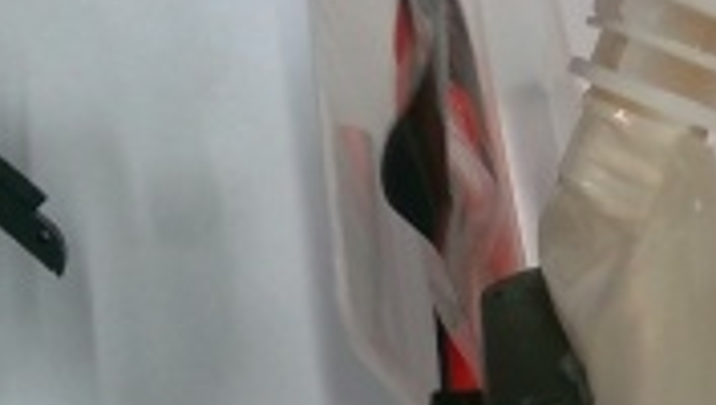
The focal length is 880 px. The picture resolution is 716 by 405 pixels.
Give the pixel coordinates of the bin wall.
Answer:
(345, 212)

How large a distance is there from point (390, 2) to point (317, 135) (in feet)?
0.231

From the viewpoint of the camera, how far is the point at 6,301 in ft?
1.033

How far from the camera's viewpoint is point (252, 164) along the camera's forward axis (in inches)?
12.62

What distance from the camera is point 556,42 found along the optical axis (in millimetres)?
293

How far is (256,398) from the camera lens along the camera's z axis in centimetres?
28.1

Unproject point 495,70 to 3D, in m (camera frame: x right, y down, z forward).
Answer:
(0.048, -0.044, 0.301)

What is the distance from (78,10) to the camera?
1.209ft

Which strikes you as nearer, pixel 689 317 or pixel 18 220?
pixel 689 317

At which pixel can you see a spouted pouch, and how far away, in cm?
[661, 374], 6.9 cm

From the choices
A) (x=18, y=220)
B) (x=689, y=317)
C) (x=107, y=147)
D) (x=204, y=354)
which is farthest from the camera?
(x=107, y=147)

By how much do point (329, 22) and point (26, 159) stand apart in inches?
6.06

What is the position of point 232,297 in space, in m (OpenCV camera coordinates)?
(-0.040, 0.032, 0.299)

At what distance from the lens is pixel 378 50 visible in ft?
0.873

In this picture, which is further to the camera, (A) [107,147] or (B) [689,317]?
(A) [107,147]

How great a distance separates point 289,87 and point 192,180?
4.9 centimetres

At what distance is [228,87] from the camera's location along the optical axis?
13.31 inches

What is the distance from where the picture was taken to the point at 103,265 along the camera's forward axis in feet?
1.030

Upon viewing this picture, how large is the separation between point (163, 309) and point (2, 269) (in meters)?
0.062
